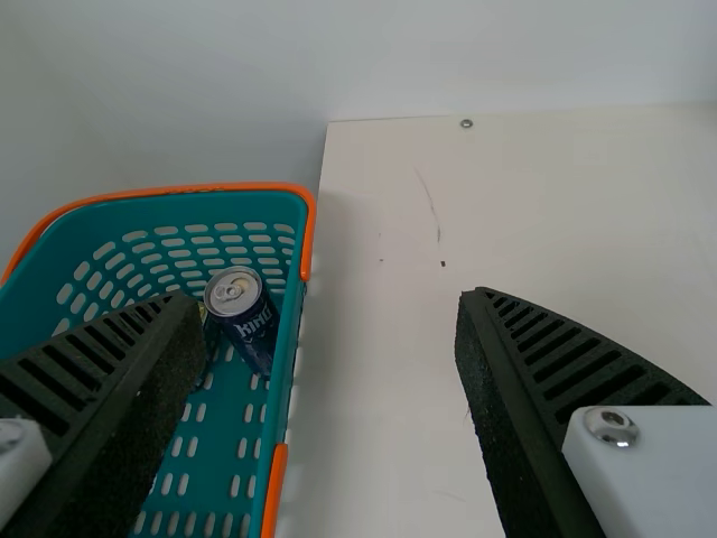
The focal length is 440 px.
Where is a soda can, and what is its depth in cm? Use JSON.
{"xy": [252, 327], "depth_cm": 40.3}
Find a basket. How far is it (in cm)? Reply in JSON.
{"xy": [169, 194], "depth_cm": 45.4}
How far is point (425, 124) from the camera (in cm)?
52.8
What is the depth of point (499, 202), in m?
0.45
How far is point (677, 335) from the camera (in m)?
0.35
